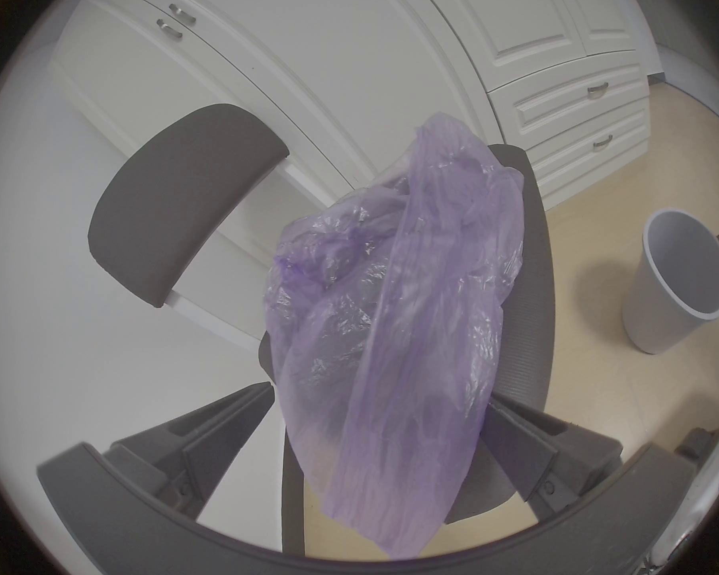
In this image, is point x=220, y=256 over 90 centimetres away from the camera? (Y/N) N.
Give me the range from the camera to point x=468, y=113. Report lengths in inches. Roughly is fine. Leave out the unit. 14
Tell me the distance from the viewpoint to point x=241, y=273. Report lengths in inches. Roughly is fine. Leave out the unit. 29
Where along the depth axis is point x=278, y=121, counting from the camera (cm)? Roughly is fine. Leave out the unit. 36
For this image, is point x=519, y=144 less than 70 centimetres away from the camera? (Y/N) Y.
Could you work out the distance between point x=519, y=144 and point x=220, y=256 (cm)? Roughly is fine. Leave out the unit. 98
